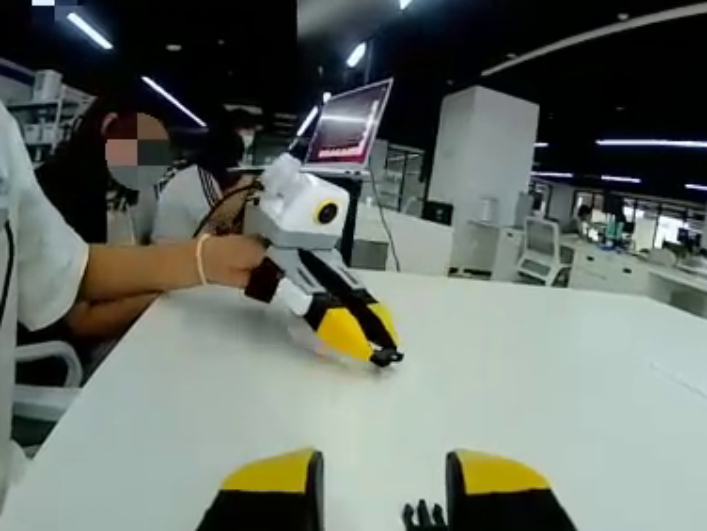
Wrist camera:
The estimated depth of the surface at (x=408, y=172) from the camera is 577 cm.
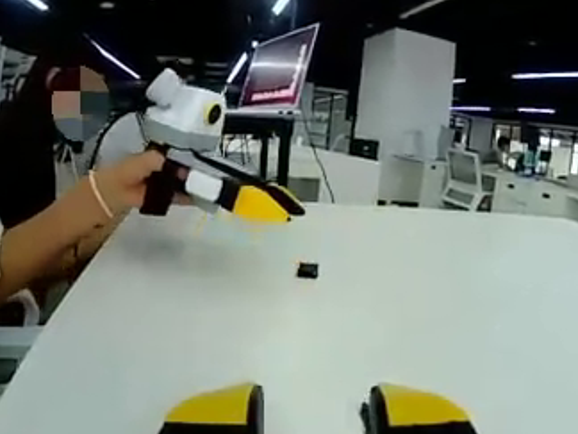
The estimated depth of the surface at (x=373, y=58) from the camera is 492 cm.
